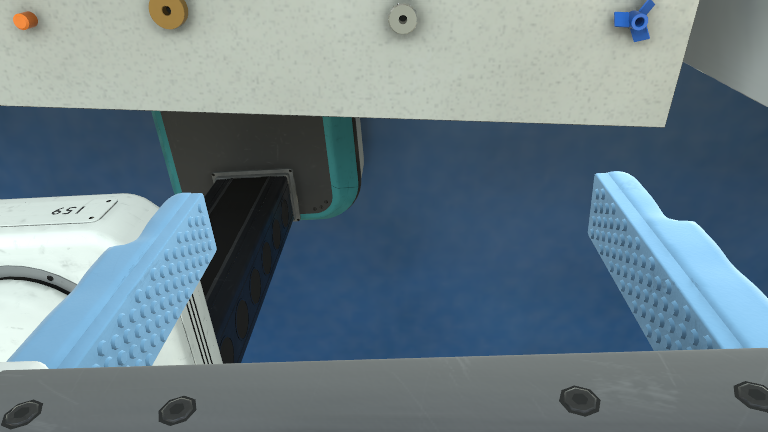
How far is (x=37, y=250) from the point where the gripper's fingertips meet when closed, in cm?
44.2

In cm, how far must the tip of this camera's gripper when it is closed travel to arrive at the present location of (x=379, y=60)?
45.6

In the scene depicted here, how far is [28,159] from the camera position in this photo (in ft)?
5.062

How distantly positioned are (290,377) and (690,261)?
0.085 metres

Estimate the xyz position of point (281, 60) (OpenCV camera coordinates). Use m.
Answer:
(-0.109, -0.165, 0.593)

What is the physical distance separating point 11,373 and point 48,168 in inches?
67.84

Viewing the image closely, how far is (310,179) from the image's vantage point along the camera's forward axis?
1243 mm

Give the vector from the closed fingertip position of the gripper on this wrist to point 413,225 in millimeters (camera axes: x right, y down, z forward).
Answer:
(81, 28, 1437)

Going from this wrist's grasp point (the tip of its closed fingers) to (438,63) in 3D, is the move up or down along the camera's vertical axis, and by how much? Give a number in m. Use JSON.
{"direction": "up", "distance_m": 0.160}

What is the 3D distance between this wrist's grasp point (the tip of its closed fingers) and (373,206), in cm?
141.3

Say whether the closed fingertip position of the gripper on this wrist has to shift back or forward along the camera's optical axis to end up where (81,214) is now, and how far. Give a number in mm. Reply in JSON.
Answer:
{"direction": "forward", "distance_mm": 343}

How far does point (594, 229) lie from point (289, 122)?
1075mm

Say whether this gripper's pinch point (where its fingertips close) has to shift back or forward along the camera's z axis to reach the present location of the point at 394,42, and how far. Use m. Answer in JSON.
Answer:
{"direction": "forward", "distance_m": 0.416}

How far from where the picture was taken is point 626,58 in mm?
580

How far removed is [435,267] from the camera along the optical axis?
1.667 meters

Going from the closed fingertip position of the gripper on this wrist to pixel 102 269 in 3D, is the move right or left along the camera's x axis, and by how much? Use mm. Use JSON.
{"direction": "left", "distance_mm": 68}

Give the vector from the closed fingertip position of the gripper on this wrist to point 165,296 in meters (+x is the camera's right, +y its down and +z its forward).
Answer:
(-0.057, 0.020, -0.028)

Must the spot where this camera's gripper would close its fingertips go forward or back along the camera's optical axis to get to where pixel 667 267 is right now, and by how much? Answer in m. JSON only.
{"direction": "back", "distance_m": 0.050}

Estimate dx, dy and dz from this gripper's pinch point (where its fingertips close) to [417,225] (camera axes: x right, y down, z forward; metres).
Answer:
(0.092, 0.028, 1.436)

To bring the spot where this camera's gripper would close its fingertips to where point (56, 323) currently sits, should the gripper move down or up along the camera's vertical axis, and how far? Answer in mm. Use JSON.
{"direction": "down", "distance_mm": 22}
